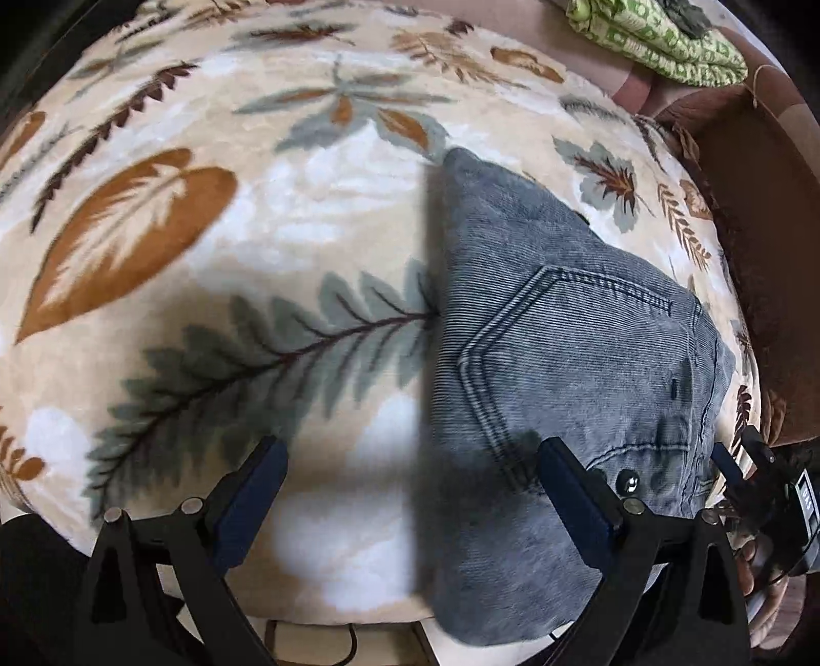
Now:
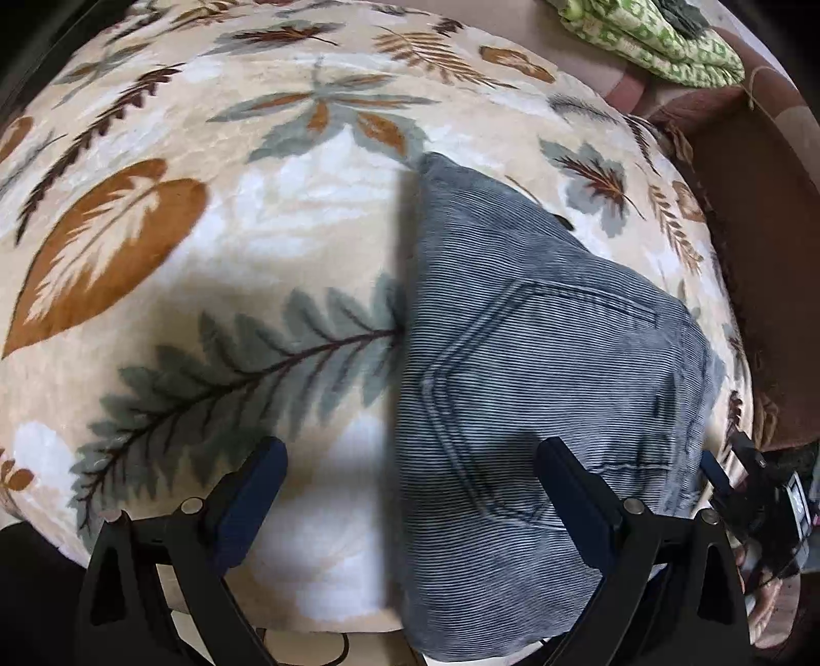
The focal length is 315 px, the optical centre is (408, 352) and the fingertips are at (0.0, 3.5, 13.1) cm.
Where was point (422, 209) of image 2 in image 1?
[449, 199]
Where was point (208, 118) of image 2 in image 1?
[232, 110]
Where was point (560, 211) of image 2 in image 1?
[575, 206]
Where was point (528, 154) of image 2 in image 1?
[543, 151]
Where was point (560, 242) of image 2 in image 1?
[580, 233]
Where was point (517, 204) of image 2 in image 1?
[539, 196]
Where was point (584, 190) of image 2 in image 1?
[597, 187]
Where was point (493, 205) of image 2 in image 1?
[517, 196]
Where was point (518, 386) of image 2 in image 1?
[548, 364]
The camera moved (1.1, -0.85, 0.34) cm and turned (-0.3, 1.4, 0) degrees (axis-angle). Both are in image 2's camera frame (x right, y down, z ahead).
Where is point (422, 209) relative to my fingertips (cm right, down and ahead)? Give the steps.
Same point in image 1: (449, 199)
Lens distortion: too large to triangulate
Depth ~ 13.8 cm
Right of the camera ~ 0.6 cm
Down from the camera ~ -6.8 cm
Offset = (right, down, depth) - fingertips = (0.6, -6.8, 13.8) - (0.0, 3.5, 13.1) = (0.6, -10.3, 0.7) cm
Would the fingertips close on that exact spot? no
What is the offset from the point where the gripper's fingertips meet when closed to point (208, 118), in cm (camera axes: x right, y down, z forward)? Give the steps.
Same point in image 1: (232, 110)
Lens distortion: noticeable, but triangulation still works here
With the camera's turn undone = (232, 110) rotated by (0.3, -1.4, 0) degrees = (221, 104)
Parallax in y = 104 - 118 = -14 px
Pixels from centre = 104 - 352 = -248 px
Depth = (focal length * move down - pixels from centre * move ahead) / parallax = (315 * (-0.85) - (-248) * 0.34) / (-14) = (-267.75 - (-84.32)) / (-14) = -183.43 / (-14) = 13.1 cm
Right of the camera ~ -13.2 cm
Down from the camera ~ -15.4 cm
Offset = (right, down, depth) - fingertips = (-13.2, -15.4, 13.1) - (0.0, 3.5, 13.1) = (-13.2, -18.9, 0.0) cm
Would the fingertips close on that exact spot? no
